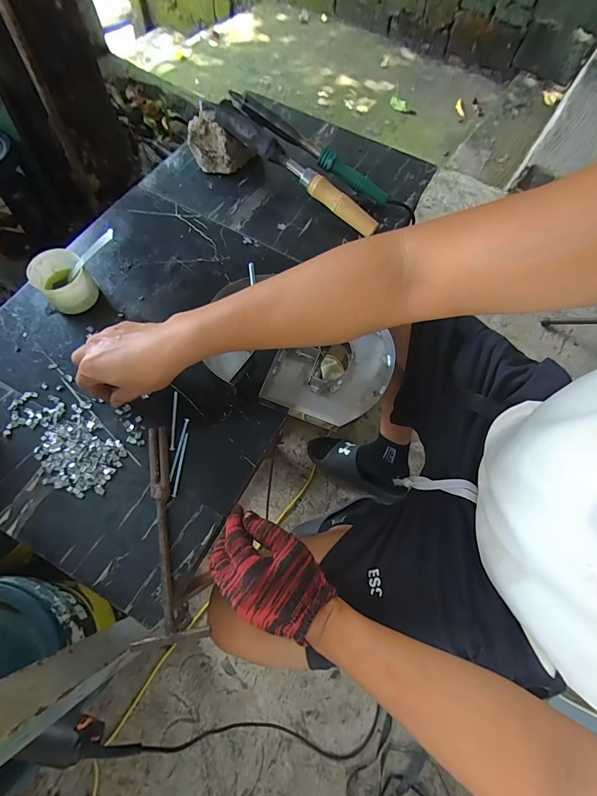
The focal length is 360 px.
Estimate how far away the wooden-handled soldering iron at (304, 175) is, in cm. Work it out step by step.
Edge pixels: (216, 107), (376, 231)
True span across the line of sight ≈ 31.4 cm
Span in the image = √((376 − 216)² + (231 − 107)²) = 202 px
Depth = focal length × true span / span in the image = 360 × 31.4 / 202 = 56.0 cm
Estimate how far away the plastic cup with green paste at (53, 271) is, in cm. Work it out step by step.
Edge pixels: (38, 254), (91, 308)
True span across the line of sight ≈ 10.1 cm
Span in the image = √((91 − 38)² + (308 − 254)²) = 76 px
Depth = focal length × true span / span in the image = 360 × 10.1 / 76 = 47.8 cm
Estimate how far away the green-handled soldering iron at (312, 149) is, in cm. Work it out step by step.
Edge pixels: (229, 91), (388, 202)
True span across the line of sight ≈ 31.3 cm
Span in the image = √((388 − 229)² + (202 − 91)²) = 194 px
Depth = focal length × true span / span in the image = 360 × 31.3 / 194 = 58.1 cm
